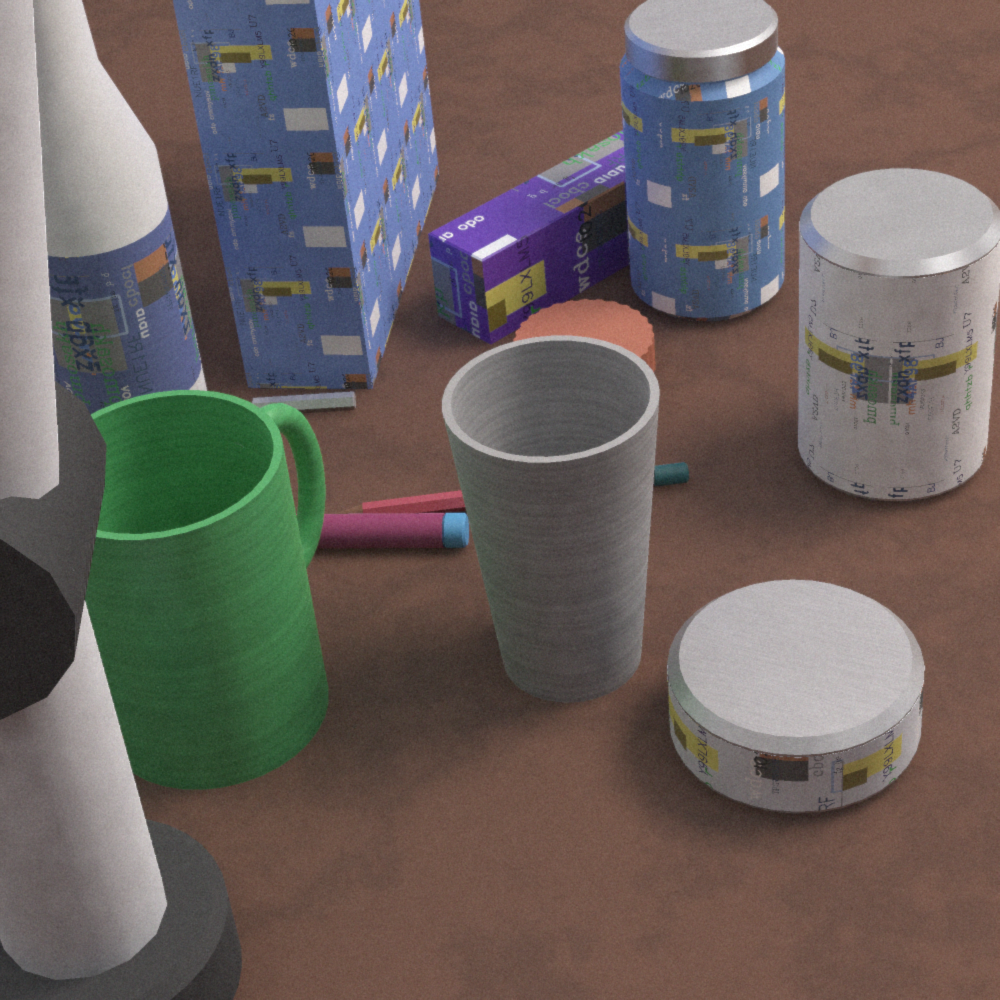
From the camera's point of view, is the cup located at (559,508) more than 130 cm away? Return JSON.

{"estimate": false}

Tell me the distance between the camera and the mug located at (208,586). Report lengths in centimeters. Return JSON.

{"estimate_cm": 65.5}

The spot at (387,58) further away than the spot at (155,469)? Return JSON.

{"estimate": true}

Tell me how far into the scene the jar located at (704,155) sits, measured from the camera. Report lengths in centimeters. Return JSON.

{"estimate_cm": 85.0}

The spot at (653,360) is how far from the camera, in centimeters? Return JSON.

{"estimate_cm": 87.3}

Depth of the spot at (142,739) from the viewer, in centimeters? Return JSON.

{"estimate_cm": 69.9}

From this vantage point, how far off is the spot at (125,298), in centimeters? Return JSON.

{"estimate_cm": 78.6}

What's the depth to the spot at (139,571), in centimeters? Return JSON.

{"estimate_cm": 64.7}

